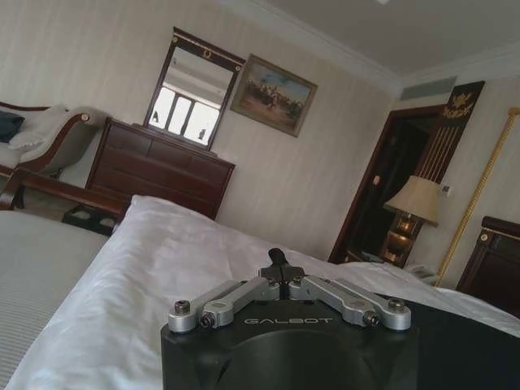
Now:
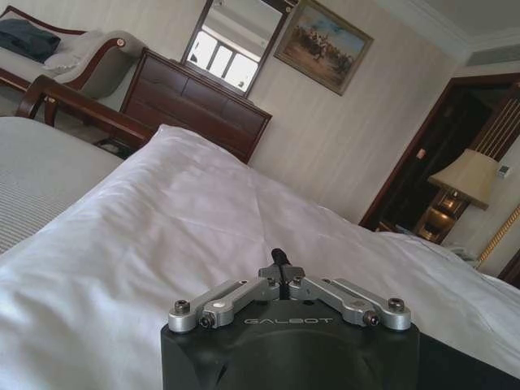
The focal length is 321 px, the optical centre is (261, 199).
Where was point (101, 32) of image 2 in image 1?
[65, 107]
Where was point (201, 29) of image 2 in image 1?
[160, 93]
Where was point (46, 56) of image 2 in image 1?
[11, 135]
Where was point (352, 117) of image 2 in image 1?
[309, 155]
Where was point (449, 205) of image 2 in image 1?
[406, 226]
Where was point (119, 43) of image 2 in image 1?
[84, 118]
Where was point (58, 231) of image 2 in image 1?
[76, 331]
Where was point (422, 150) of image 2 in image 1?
[377, 177]
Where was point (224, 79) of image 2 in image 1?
[186, 132]
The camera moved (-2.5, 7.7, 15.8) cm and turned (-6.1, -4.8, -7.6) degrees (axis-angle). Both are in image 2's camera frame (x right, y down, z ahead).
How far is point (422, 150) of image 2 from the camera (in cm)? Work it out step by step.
In image 1: (377, 177)
Lens distortion: small
Corrected for the turn = (377, 177) rotated by (6.1, 4.8, 7.6) degrees = (414, 159)
Parallax in y = 159 - 150 = 9 px, too small to triangulate
Depth ≈ 342.1 cm
